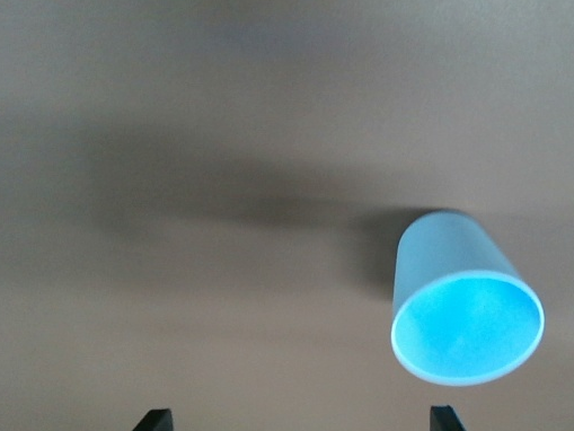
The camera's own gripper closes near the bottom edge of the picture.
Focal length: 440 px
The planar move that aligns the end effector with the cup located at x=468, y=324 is 95 millimetres to the right and 4 millimetres up.
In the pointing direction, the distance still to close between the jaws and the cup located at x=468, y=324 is 103 millimetres.
